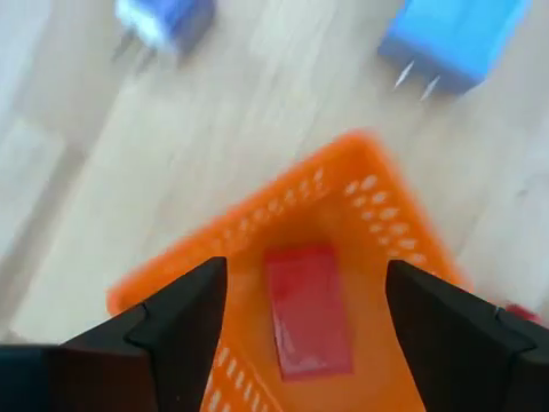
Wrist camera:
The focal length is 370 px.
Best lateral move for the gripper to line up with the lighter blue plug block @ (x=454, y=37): right.
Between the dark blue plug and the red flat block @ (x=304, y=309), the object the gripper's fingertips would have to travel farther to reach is the dark blue plug.
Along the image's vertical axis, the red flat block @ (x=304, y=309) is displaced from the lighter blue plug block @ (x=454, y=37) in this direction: down.
